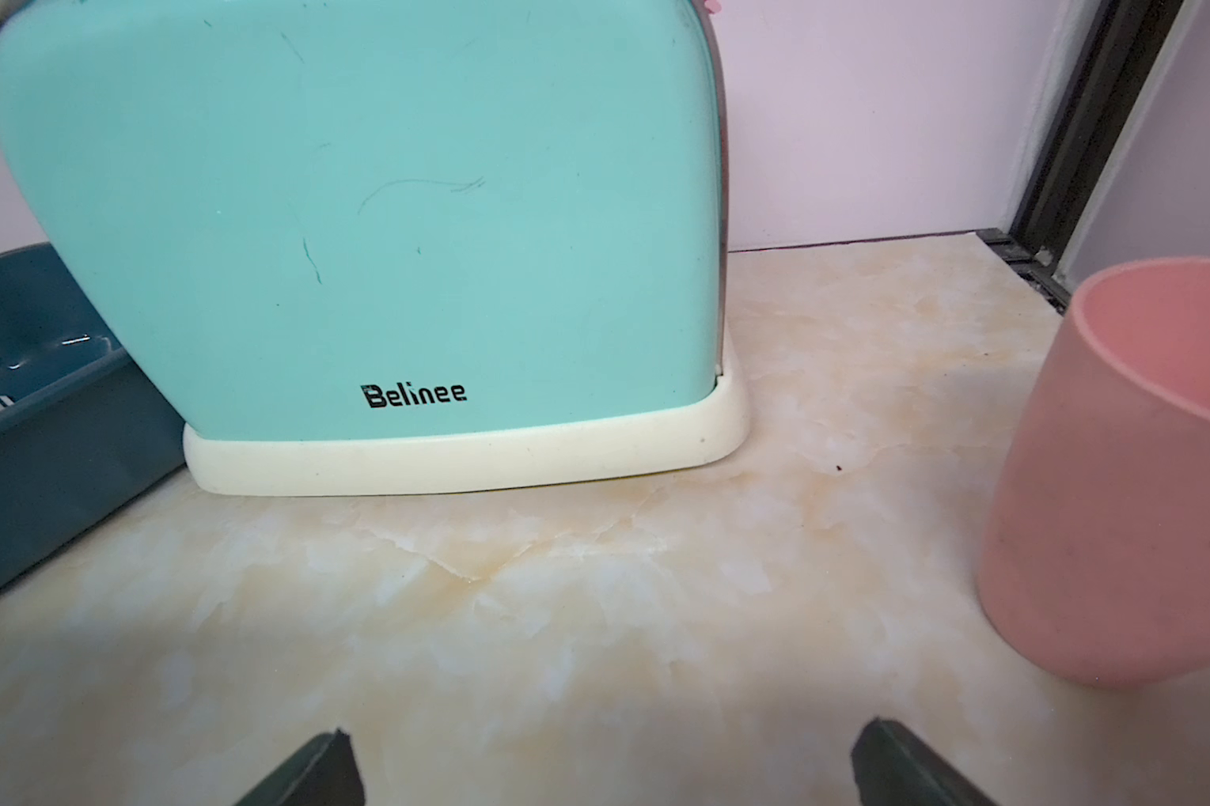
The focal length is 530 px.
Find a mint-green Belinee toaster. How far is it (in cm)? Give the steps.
Pixel: (381, 215)
Opposite edges: (55, 247), (725, 247)
Apparent size = 725 − 55 = 670 px
True size ≈ 25.1 cm
Distance from the camera = focal length × true size / apparent size = 530 × 25.1 / 670 = 19.9 cm
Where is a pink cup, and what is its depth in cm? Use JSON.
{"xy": [1189, 508], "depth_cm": 12.3}
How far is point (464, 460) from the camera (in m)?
0.25
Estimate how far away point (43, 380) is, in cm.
38.2
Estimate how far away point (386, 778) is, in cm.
18.1
